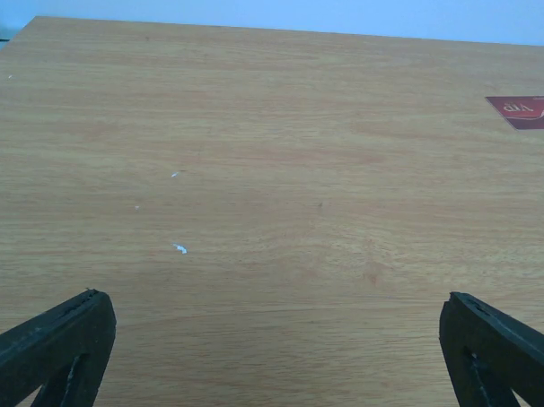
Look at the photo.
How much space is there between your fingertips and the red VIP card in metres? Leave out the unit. 0.357
